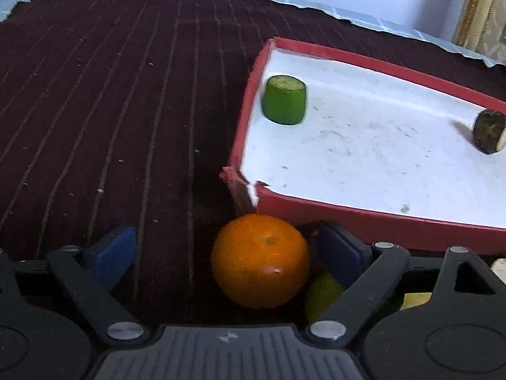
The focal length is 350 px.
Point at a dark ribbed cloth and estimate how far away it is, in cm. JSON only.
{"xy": [86, 114], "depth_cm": 23.5}
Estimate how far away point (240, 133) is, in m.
0.184
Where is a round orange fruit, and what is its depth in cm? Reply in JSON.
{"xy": [260, 260], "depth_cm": 12.3}
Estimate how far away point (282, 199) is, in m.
0.153
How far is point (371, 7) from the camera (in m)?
0.787
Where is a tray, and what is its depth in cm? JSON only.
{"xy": [383, 158], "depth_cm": 23.8}
